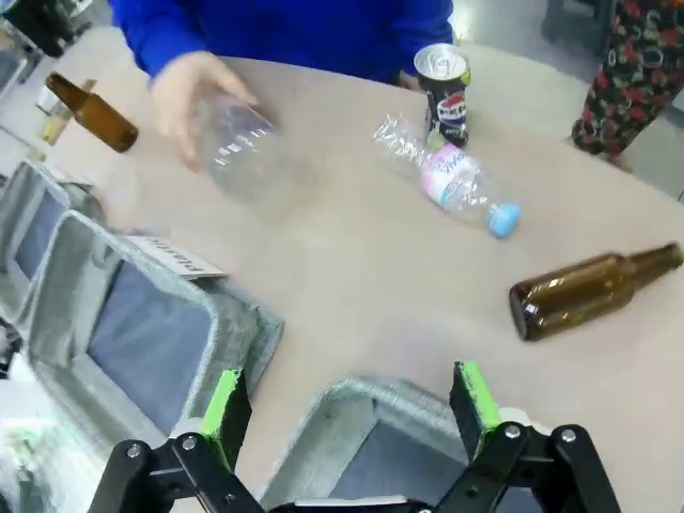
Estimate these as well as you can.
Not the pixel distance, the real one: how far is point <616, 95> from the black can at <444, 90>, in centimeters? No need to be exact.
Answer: 74cm
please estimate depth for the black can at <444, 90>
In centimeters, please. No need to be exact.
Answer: 32cm
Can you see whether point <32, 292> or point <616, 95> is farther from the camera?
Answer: point <616, 95>
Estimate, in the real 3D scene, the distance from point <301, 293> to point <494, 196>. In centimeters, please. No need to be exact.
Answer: 22cm
